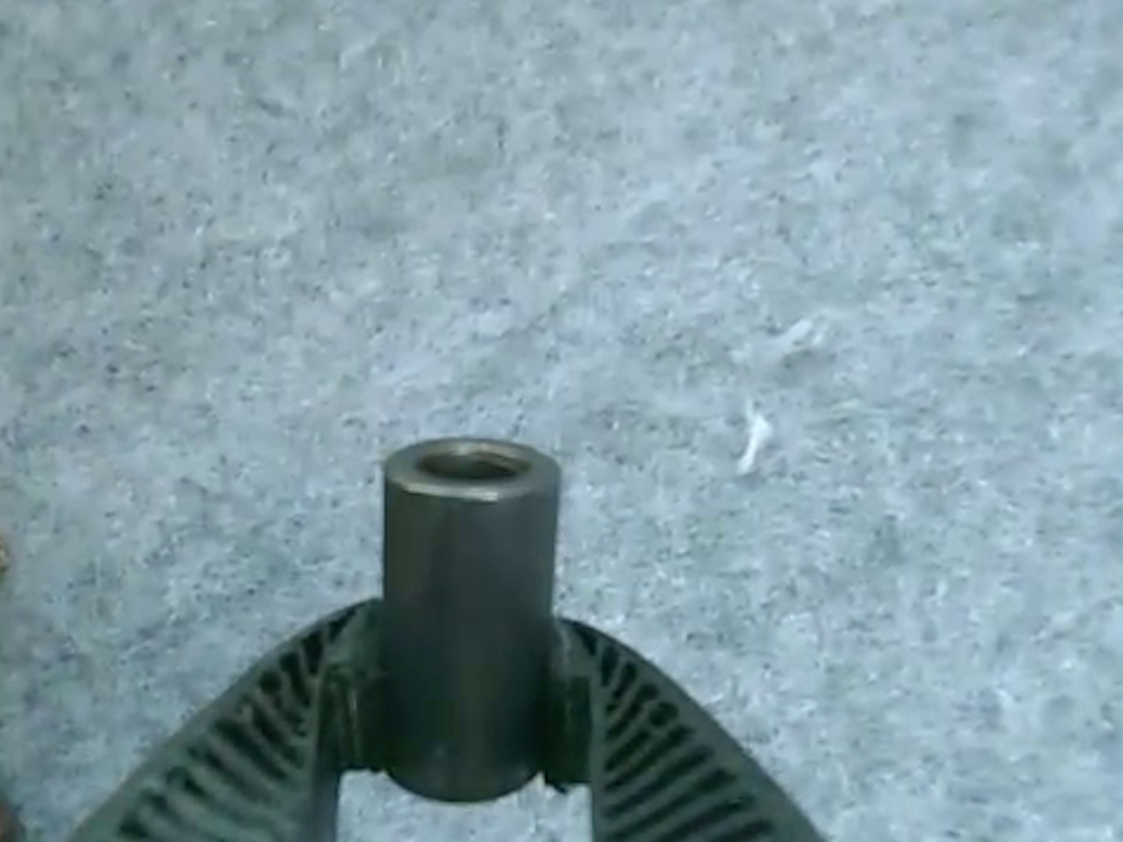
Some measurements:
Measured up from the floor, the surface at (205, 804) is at 96 millimetres.
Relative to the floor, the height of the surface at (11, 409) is 0 millimetres.
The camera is 183 millimetres above the floor.
